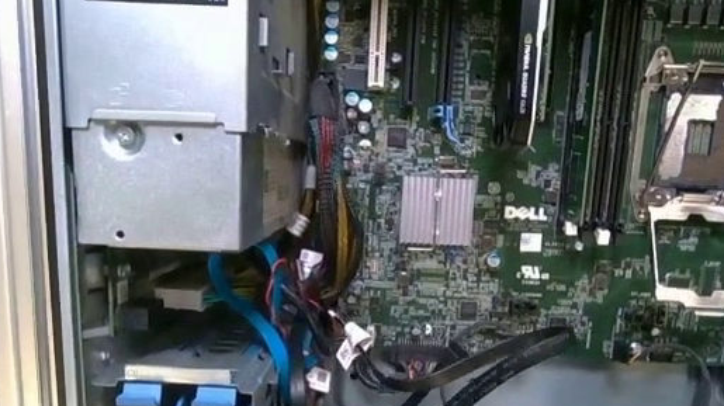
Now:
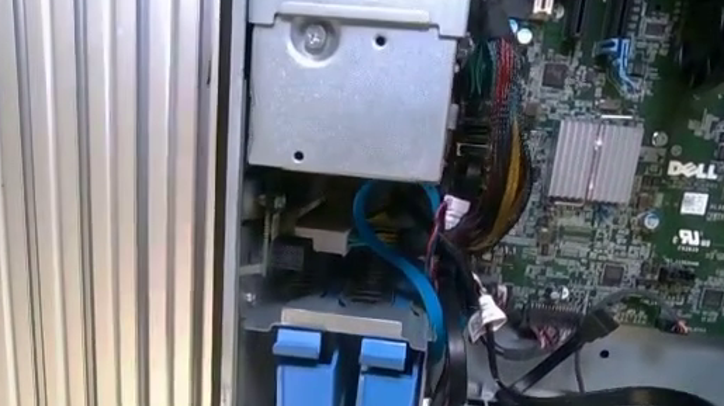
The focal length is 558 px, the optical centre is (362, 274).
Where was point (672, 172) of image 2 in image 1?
[508, 215]
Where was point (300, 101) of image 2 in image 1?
[117, 189]
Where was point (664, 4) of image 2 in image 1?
[483, 74]
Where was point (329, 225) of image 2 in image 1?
[186, 284]
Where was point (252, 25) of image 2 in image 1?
[69, 129]
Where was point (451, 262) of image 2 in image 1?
[298, 310]
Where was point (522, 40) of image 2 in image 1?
[363, 109]
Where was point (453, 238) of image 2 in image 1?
[305, 288]
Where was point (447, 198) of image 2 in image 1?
[304, 252]
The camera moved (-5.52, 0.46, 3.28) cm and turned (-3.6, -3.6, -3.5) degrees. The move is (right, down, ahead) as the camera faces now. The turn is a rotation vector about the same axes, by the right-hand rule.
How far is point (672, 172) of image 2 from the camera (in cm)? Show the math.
In image 1: (508, 215)
Lens distortion: small
Corrected for the turn = (508, 215) rotated by (3.6, 3.6, 3.5) degrees = (552, 188)
Parallax in x = 552 - 672 = -120 px
Pixels from centre = 552 - 362 = 190 px
Depth = (focal length · move right - pixels from centre · move ahead) / parallax = (558 · (-5.52) - 190 · 3.28) / (-120) = (-3080.16 - 623.2) / (-120) = -3703.36 / (-120) = 30.9 cm
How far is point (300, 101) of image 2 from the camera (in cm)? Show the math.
In image 1: (117, 189)
Lens distortion: small
Corrected for the turn = (117, 189) rotated by (3.6, 3.6, 3.5) degrees = (162, 142)
Parallax in x = 162 - 300 = -138 px
Pixels from centre = 162 - 362 = -200 px
Depth = (focal length · move right - pixels from centre · move ahead) / parallax = (558 · (-5.52) - (-200) · 3.28) / (-138) = (-3080.16 - (-656)) / (-138) = -2424.16 / (-138) = 17.6 cm
